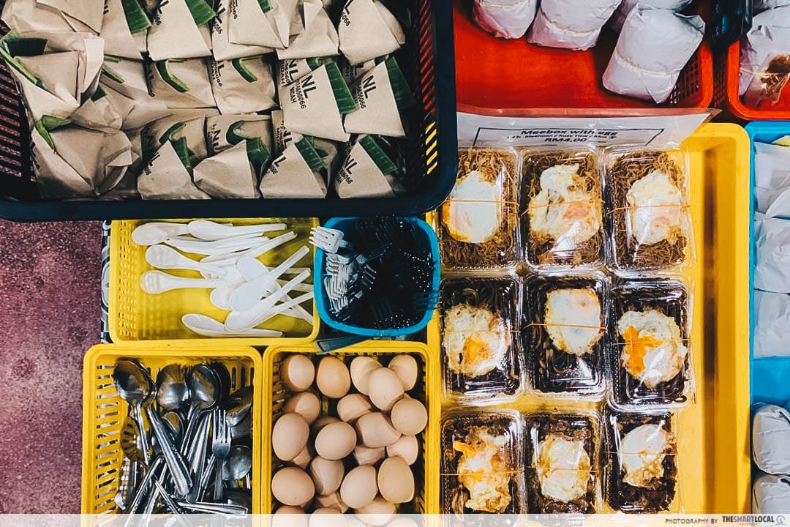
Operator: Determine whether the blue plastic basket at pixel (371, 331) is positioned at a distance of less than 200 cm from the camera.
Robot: Yep
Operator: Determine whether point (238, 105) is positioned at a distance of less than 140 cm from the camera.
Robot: Yep
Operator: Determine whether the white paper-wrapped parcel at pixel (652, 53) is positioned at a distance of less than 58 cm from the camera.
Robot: Nope
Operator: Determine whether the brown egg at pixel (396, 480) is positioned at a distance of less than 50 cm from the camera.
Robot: Nope
